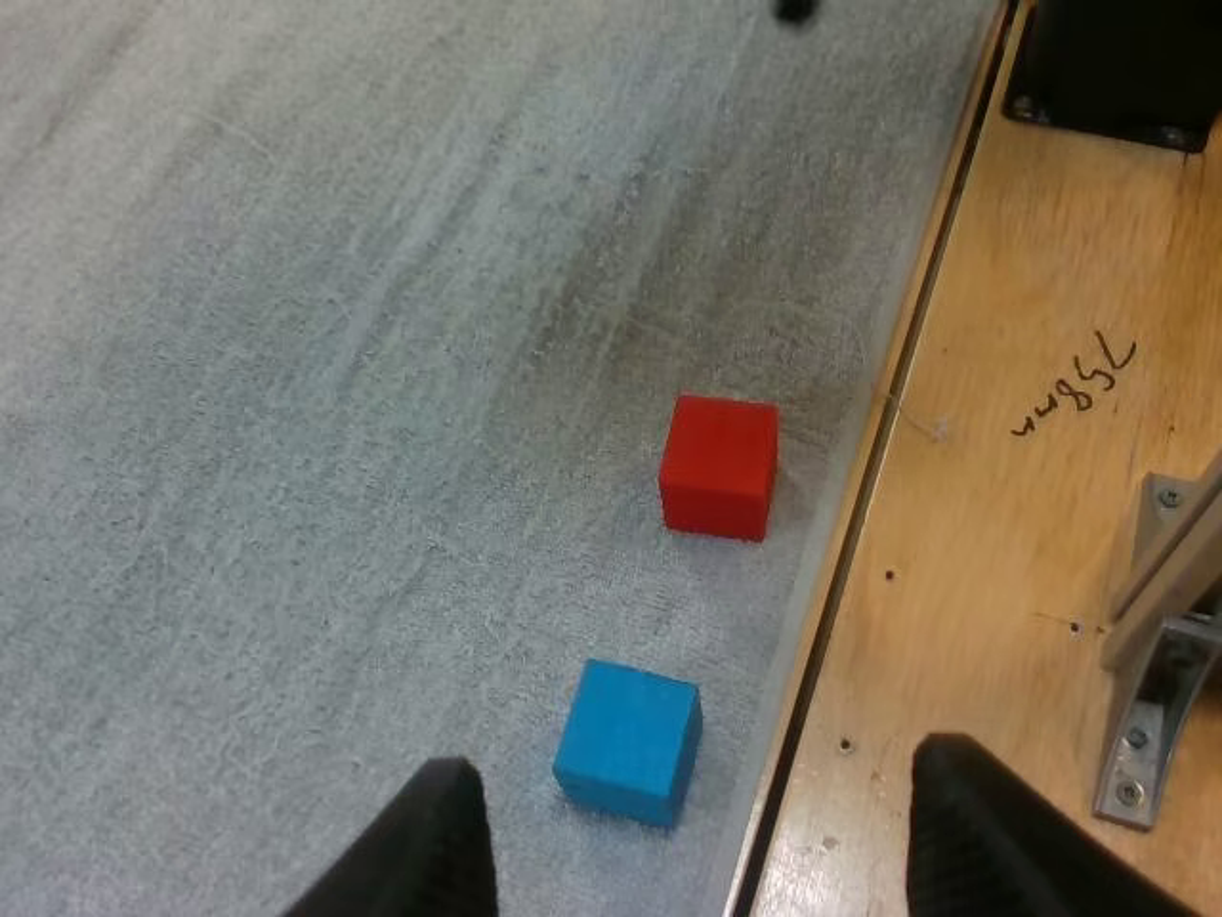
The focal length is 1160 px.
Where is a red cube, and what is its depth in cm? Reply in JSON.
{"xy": [720, 465], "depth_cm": 43.0}
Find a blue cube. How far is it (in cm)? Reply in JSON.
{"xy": [629, 738], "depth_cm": 38.1}
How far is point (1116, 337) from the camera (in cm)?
48.9
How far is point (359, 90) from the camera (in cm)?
59.7
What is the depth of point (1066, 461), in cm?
46.3
